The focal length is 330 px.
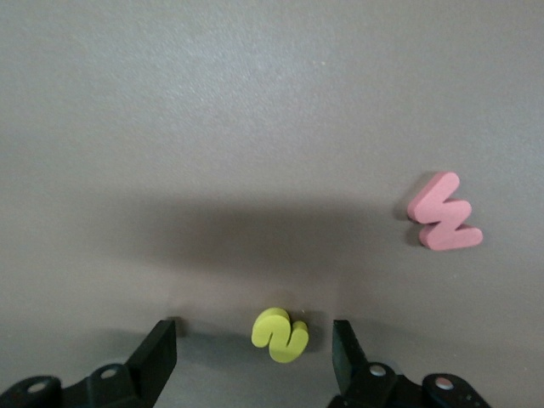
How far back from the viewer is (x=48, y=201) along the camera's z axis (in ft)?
0.465

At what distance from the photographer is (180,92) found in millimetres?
136

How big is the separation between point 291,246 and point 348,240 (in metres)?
0.026

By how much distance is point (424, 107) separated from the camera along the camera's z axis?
0.460 ft

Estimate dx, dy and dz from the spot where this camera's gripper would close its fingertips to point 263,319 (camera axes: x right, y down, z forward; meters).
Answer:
(0.005, -0.012, -0.015)

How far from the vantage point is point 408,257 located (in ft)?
0.499

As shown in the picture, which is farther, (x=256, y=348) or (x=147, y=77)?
(x=256, y=348)

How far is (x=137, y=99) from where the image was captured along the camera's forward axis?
0.136 metres

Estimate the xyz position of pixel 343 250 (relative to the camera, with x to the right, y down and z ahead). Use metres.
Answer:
(0.032, 0.019, 0.150)

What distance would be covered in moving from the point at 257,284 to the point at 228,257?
0.73 inches

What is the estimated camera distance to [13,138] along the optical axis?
13.7 centimetres

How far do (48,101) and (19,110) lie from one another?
0.013 meters

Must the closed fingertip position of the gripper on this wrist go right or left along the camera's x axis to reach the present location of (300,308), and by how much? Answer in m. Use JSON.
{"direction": "right", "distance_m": 0.022}

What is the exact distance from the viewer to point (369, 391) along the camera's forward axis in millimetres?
98

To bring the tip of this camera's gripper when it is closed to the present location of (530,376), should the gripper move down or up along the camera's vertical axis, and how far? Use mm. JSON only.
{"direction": "down", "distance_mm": 23}

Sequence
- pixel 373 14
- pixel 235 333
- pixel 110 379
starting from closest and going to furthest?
pixel 110 379 → pixel 373 14 → pixel 235 333

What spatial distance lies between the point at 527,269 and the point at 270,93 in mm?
145

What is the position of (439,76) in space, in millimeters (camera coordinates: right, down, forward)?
(70, -55, 138)

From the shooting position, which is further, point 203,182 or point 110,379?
point 203,182

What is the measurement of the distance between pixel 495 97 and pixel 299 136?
0.086 metres

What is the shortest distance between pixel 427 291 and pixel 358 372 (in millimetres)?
66

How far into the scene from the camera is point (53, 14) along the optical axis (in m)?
0.129

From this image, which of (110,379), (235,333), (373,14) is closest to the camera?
(110,379)

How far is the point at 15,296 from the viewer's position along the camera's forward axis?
0.148m

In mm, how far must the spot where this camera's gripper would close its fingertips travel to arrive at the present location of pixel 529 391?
143

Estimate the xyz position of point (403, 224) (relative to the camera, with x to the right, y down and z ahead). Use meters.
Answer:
(0.058, 0.008, 0.149)
